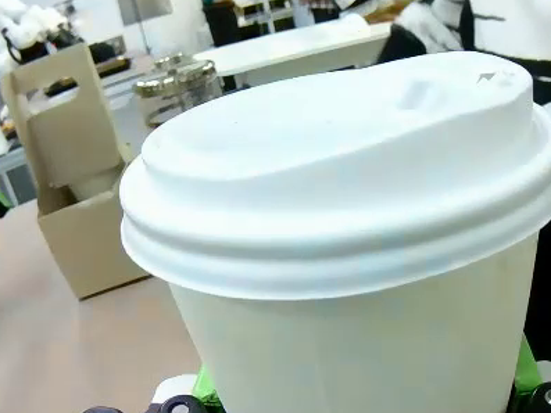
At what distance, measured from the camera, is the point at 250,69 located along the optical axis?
147.7 cm

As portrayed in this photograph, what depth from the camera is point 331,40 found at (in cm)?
158.6

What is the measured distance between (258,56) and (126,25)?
4924 mm

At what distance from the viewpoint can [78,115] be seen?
1.630ft

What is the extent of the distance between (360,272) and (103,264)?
0.439 meters

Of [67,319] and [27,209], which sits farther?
[27,209]

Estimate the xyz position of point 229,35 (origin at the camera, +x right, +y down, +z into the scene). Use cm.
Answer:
(-43.9, -154.2, 440.1)

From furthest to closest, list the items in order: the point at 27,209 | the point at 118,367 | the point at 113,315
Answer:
the point at 27,209, the point at 113,315, the point at 118,367

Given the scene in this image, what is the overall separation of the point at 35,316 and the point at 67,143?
182mm

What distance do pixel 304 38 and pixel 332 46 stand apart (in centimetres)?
24.9

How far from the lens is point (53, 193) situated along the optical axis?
1.703ft

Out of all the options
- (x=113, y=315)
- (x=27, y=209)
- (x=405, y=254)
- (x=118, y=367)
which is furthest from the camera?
(x=27, y=209)

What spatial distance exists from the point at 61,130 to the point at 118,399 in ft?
0.957

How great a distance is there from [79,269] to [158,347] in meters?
0.134

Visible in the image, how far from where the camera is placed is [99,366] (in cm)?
37.6

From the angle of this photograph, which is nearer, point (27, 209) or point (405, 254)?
point (405, 254)

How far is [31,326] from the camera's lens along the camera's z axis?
1.475ft

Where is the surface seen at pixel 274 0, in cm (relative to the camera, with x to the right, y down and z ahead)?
(-5.1, -207.0, 481.9)

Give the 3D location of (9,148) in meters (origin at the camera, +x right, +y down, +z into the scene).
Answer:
(-1.133, -0.234, 1.932)

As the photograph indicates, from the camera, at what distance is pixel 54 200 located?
517 mm

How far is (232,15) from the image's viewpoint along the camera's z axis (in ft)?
14.084

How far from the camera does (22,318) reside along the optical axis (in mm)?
466

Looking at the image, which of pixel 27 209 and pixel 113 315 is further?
pixel 27 209
